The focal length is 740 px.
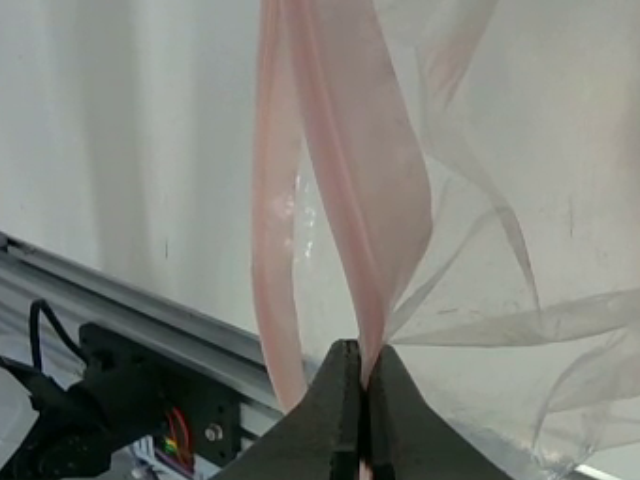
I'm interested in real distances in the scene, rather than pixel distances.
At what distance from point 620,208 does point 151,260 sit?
377 millimetres

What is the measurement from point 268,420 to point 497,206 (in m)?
0.26

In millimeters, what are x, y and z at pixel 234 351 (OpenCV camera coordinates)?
(-63, 83, 555)

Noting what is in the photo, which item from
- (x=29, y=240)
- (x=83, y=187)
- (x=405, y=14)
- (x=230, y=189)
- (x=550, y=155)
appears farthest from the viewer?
(x=29, y=240)

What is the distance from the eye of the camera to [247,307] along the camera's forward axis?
0.53 metres

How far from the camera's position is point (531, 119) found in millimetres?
348

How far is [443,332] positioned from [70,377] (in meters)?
0.44

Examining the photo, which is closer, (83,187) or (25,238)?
(83,187)

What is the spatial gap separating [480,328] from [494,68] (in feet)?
0.44

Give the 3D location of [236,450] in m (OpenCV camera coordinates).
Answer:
(-0.063, 0.161, 0.564)

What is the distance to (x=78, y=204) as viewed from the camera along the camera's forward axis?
2.114 feet

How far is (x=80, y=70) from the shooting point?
1.952 ft

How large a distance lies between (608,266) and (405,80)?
5.48 inches

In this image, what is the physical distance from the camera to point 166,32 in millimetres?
516

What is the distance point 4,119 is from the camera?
693 millimetres

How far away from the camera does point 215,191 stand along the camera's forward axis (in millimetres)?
521

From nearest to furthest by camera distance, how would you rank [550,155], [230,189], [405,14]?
[550,155], [405,14], [230,189]

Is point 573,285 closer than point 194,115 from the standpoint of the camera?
Yes

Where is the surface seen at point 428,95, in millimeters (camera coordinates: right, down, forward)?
(56, -74, 375)

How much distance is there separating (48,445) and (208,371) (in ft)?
0.40

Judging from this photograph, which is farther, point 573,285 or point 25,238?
point 25,238

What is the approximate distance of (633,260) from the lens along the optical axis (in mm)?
331

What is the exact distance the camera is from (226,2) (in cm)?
47.2
